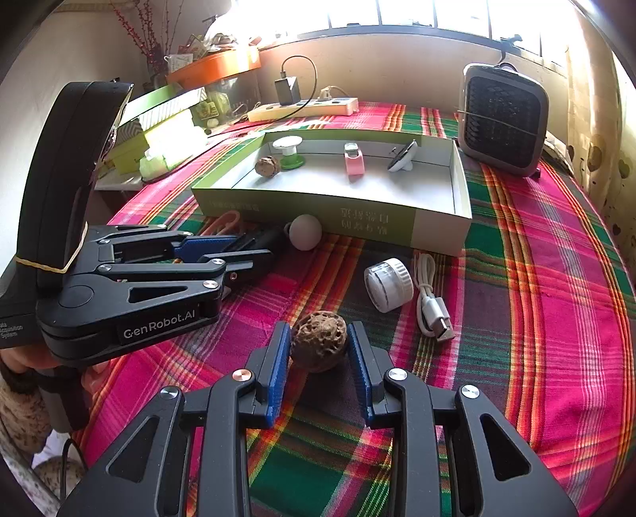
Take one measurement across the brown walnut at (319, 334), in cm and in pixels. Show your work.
Real size ~ 3.1 cm
Edges: (316, 373), (322, 310)
Apparent size = sqrt((322 - 316)**2 + (373 - 310)**2) = 63 px
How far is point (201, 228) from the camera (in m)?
0.23
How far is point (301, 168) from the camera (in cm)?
27.1
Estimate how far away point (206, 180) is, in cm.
22.4
